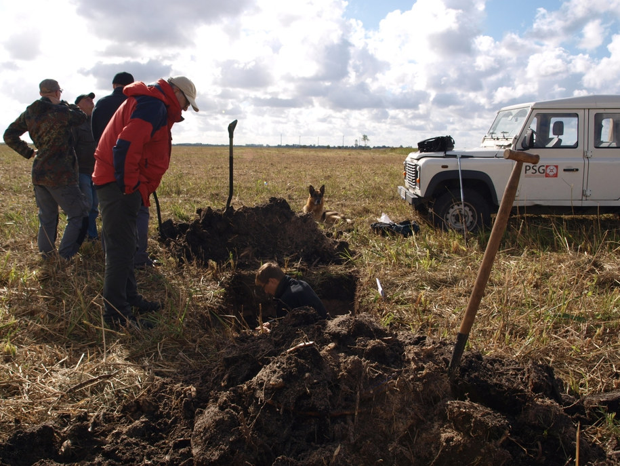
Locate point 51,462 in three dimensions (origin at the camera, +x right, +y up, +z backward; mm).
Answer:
(-1374, -1219, -2246)

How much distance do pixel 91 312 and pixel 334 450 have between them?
9.48 feet

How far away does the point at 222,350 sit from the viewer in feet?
10.4

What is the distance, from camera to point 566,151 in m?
6.61

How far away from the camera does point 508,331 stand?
3576mm

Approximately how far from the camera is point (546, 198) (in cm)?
666

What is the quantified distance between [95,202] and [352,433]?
5.21 metres

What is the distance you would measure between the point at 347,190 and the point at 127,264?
9423mm

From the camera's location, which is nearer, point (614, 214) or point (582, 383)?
point (582, 383)

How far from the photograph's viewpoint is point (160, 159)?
376 centimetres

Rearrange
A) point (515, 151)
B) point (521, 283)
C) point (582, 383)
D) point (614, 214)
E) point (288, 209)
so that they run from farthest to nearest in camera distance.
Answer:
point (614, 214)
point (288, 209)
point (521, 283)
point (582, 383)
point (515, 151)

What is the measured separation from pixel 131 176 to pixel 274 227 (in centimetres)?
289

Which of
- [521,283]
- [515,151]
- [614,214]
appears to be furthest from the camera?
[614,214]

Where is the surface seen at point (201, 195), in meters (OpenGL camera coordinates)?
(-3.01, 1.05, -11.70)

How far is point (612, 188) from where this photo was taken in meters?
6.55

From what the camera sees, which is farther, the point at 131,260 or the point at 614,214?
the point at 614,214

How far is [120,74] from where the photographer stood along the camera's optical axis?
506 cm

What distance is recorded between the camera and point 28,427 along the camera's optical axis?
246 cm

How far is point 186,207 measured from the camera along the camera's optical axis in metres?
9.07

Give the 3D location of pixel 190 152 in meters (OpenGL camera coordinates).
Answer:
(-15.50, 10.33, -54.53)

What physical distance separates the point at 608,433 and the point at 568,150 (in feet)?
17.5

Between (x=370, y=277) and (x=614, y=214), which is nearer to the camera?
(x=370, y=277)

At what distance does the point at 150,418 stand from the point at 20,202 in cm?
940
